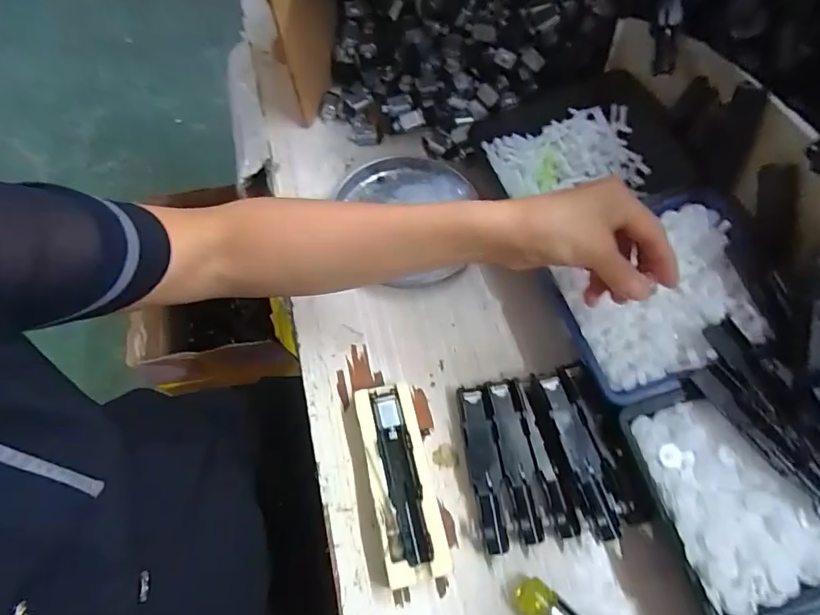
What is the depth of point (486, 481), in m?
0.34
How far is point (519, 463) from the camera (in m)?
0.34
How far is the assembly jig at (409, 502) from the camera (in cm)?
34.1
